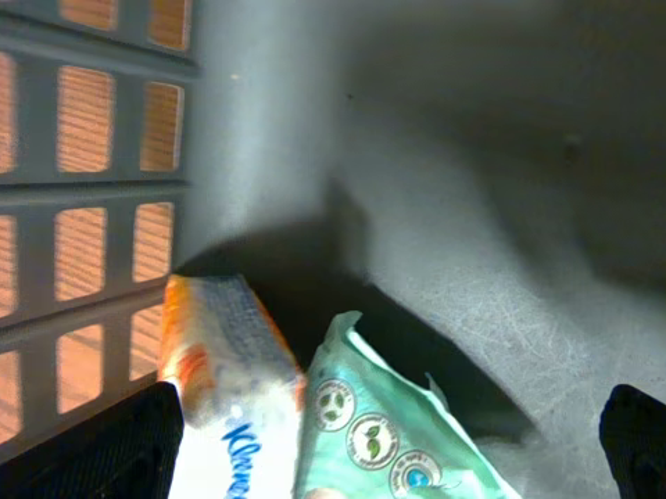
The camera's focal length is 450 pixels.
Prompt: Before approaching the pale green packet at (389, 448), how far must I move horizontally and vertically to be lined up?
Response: right by 0.1 centimetres / down by 2.9 centimetres

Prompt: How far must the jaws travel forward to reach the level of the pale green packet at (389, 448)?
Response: 1.5 centimetres

